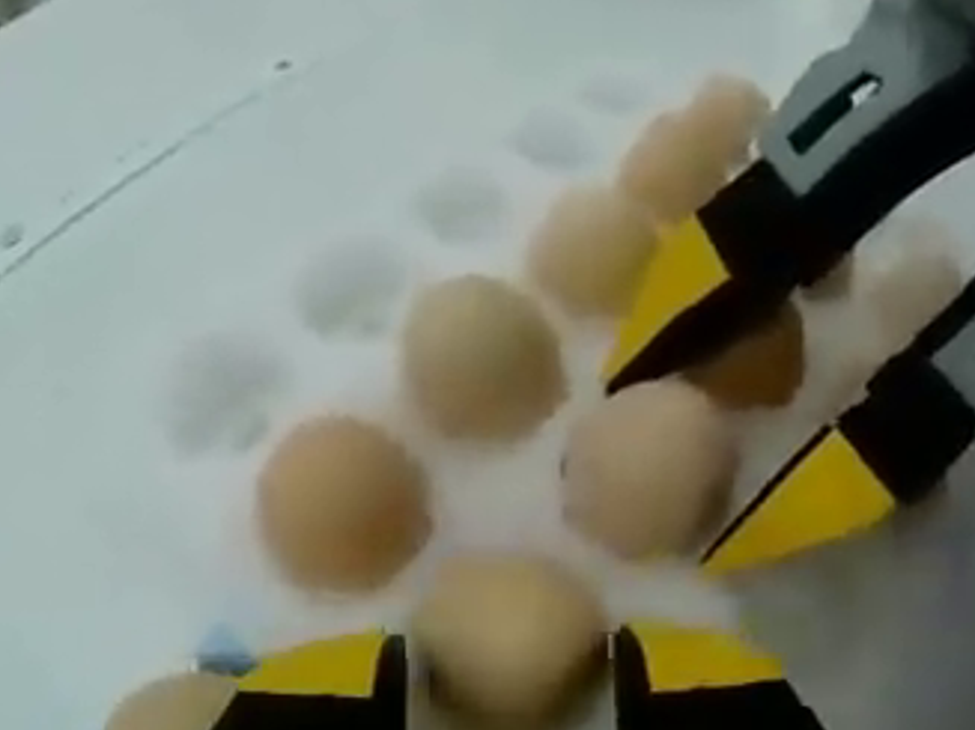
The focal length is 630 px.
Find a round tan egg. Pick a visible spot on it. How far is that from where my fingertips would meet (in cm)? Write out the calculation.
Where the fingertips would meet: at (484, 580), depth ≈ 12.4 cm
Round tan egg: at (341, 490), depth ≈ 13.3 cm
Ahead = object depth - fingertip depth = 13.3 - 12.4 = 0.9 cm
Right of the fingertips ≈ -3.2 cm
Down from the fingertips ≈ -1.7 cm
Total distance = √(ahead² + right² + down²) = √(0.9² + (-3.2)² + (-1.7)²) = 3.7 cm
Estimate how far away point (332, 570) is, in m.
0.13
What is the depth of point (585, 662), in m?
0.11
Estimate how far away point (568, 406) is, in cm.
16.6
